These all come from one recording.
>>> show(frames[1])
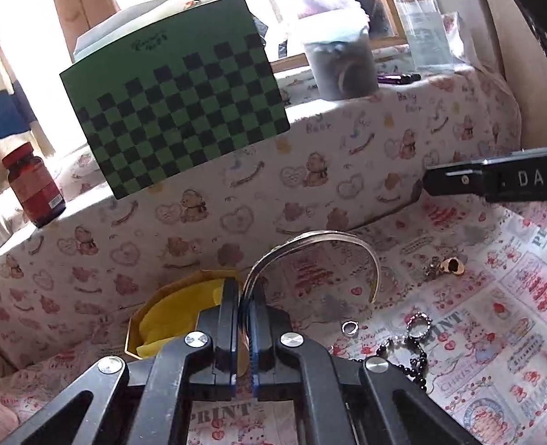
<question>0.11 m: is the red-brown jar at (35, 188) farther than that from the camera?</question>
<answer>Yes.</answer>
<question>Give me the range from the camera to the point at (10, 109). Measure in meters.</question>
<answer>Approx. 0.19 m.</answer>
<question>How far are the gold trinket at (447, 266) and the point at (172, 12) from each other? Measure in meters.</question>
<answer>Approx. 0.35 m.</answer>
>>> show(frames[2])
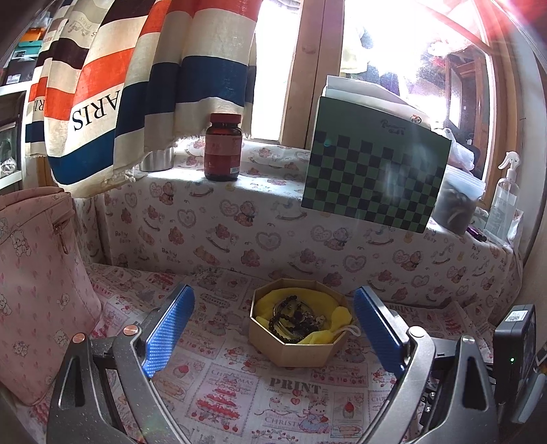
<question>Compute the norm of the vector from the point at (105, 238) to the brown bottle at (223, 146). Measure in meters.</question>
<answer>Approx. 0.34 m.</answer>
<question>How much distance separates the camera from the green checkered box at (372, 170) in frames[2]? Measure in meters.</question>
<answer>Approx. 0.21 m.</answer>
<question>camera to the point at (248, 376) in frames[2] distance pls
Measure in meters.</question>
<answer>Approx. 0.18 m.</answer>
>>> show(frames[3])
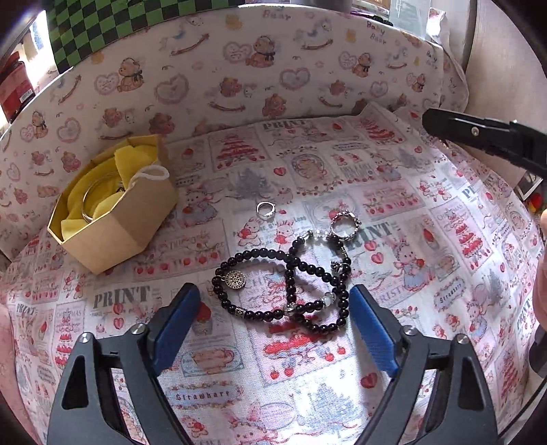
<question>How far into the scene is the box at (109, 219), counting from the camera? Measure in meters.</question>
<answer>Approx. 0.10 m.</answer>
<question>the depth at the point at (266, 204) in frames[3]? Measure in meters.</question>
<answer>Approx. 0.16 m.</answer>
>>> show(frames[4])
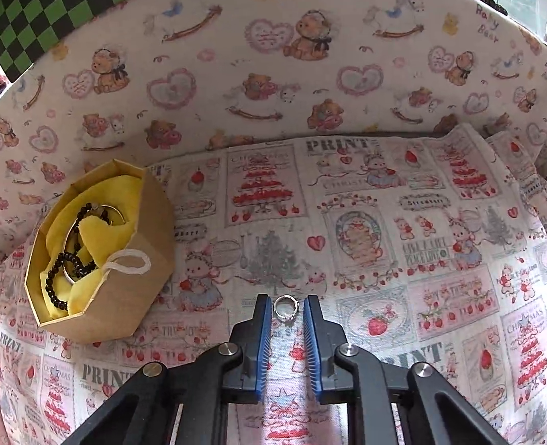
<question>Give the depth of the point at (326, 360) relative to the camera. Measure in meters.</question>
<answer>Approx. 0.07 m.</answer>
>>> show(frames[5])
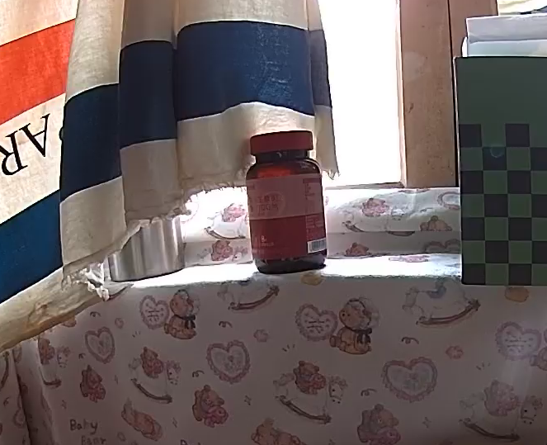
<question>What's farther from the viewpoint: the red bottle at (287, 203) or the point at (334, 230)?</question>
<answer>The point at (334, 230).</answer>
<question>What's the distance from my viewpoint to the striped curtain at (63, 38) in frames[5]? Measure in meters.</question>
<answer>Approx. 0.41 m.</answer>
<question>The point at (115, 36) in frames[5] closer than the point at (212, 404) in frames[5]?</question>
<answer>Yes.</answer>
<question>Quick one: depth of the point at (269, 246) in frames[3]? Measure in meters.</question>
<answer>Approx. 0.14 m.</answer>
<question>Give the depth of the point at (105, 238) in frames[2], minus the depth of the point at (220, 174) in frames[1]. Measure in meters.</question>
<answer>0.09 m.</answer>
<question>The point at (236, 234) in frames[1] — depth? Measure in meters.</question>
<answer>Approx. 0.30 m.</answer>
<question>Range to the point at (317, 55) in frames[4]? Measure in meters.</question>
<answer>Approx. 0.13 m.</answer>
